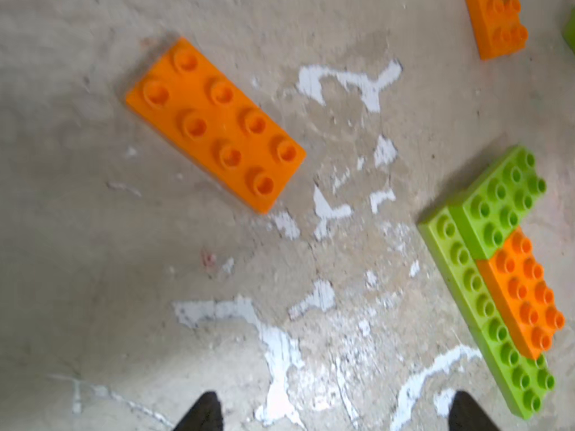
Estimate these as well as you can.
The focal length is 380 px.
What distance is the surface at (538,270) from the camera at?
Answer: approximately 20.0 cm
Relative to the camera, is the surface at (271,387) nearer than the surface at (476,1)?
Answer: yes
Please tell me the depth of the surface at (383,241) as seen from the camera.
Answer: approximately 18.7 cm
